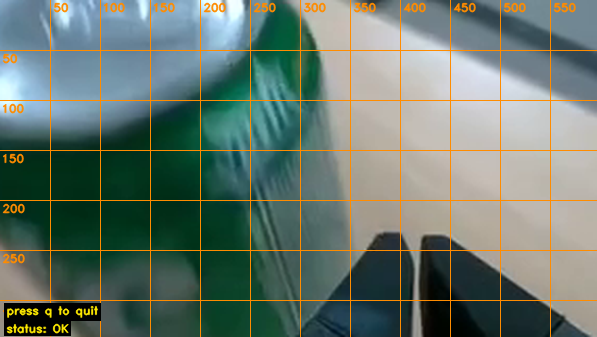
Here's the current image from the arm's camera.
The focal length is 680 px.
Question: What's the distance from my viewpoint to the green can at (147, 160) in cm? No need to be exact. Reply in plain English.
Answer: From where the picture was taken, the green can at (147, 160) is about 11 centimetres away.

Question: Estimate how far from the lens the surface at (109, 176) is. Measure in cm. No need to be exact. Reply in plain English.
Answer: The surface at (109, 176) lies at roughly 11 centimetres from the camera.

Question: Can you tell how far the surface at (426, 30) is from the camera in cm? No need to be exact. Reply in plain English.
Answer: The distance between the lens and the surface at (426, 30) is 180 centimetres.

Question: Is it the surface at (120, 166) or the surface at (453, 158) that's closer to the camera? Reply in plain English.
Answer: In this photo, of the surface at (120, 166) and the surface at (453, 158), the one closer to the camera is the surface at (120, 166).

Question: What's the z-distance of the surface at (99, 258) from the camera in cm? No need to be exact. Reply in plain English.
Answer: From where the picture was taken, the surface at (99, 258) is about 12 centimetres away.

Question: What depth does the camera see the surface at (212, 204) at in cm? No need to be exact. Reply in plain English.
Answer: The distance between the lens and the surface at (212, 204) is 12 centimetres.

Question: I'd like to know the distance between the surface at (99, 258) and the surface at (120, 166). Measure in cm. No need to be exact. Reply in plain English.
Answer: The actual distance between the surface at (99, 258) and the surface at (120, 166) is close to 2 centimetres.

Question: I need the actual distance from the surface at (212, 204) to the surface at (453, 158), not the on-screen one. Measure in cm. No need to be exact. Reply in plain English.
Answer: distance from the surface at (212, 204) to the surface at (453, 158) is roughly 14 centimetres

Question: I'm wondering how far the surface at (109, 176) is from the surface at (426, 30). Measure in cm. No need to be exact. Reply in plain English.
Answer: A straight line from the surface at (426, 30) to the surface at (109, 176) would be 176 centimetres long.

